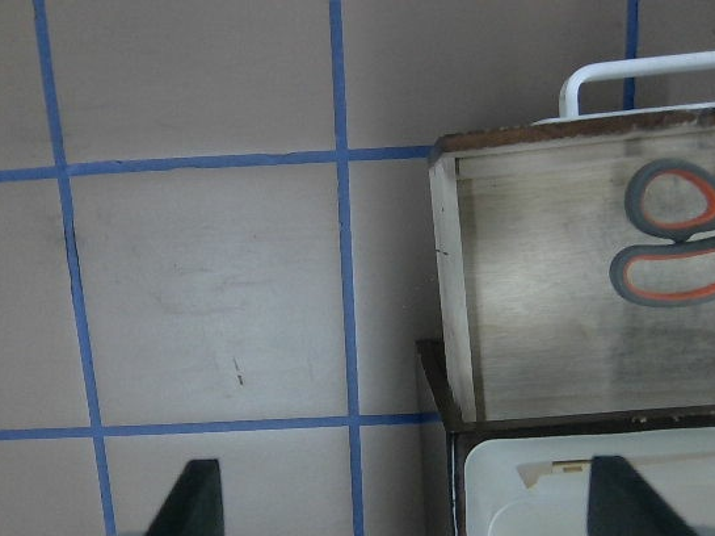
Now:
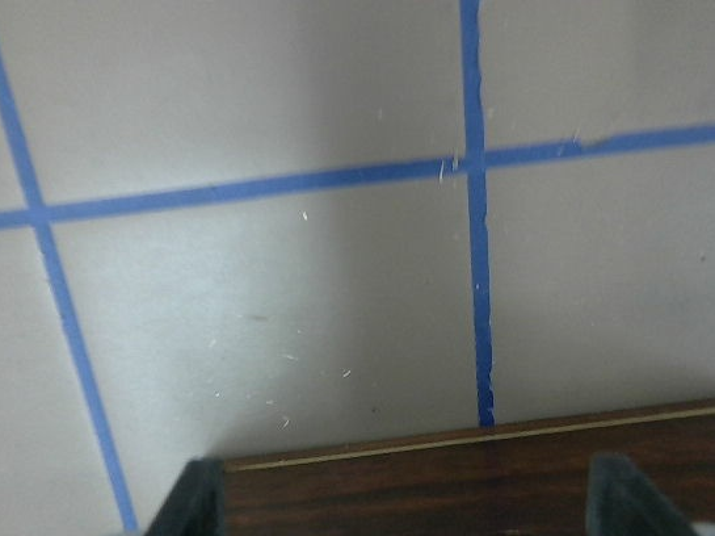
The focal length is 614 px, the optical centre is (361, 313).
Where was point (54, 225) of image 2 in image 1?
[351, 162]
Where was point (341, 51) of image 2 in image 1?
[552, 66]
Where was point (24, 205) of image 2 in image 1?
[334, 148]
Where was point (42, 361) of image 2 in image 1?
[320, 258]
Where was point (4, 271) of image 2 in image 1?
[310, 191]
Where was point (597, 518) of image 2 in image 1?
on the gripper
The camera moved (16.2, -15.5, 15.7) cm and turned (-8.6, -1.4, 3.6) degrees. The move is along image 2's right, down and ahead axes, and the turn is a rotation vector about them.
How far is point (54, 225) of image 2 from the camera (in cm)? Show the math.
Same point in image 1: (351, 162)
Lens distortion: small
Corrected for the turn = (351, 162) rotated by (8.6, 1.4, -3.6) degrees = (353, 60)
Shift in x = 353 − 54 = 299 px
Pixels from centre = 353 − 361 = -8 px
Depth = (focal length × move right − pixels from centre × move ahead) ÷ shift = (614 × 16.2 − (-8) × 15.7) ÷ 299 = (9946.8 − (-125.6)) ÷ 299 = 10072.4 ÷ 299 = 33.7 cm
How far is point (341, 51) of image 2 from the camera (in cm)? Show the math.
Same point in image 1: (552, 66)
Lens distortion: small
Corrected for the turn = (552, 66) rotated by (8.6, 1.4, -3.6) degrees = (564, -65)
Shift in x = 564 − 341 = 223 px
Pixels from centre = 564 − 361 = 203 px
Depth = (focal length × move right − pixels from centre × move ahead) ÷ shift = (614 × 16.2 − 203 × 15.7) ÷ 223 = (9946.8 − 3187.1) ÷ 223 = 6759.7 ÷ 223 = 30.3 cm
